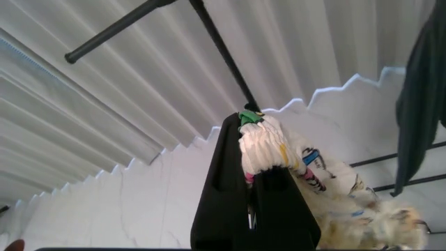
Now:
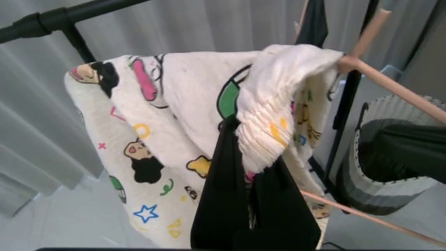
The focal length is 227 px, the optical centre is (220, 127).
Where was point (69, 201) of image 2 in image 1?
[185, 157]
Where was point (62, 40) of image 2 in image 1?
[177, 15]
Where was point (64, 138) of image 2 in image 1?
[181, 104]
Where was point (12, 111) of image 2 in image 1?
[145, 81]
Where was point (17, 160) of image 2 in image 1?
[150, 121]
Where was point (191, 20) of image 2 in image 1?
out of view
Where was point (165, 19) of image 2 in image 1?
out of view
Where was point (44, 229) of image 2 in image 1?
[170, 176]
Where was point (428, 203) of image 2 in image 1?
out of view
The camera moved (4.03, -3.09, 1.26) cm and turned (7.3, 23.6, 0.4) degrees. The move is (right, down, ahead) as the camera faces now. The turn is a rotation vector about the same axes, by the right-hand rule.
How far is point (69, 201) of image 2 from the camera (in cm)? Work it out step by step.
Same point in image 1: (185, 157)
Lens distortion: small
Without the rotation = (185, 157) rotated by (-7.3, -23.6, -0.4) degrees = (74, 196)
Shift in x = 74 - 69 = 5 px, too small to triangulate
Depth: about 144.4 cm
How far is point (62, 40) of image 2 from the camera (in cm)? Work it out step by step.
Same point in image 1: (177, 15)
Lens distortion: small
Without the rotation = (177, 15) rotated by (-7.3, -23.6, -0.4) degrees = (70, 33)
Shift in x = 70 - 62 = 8 px, too small to triangulate
Depth: about 95.4 cm
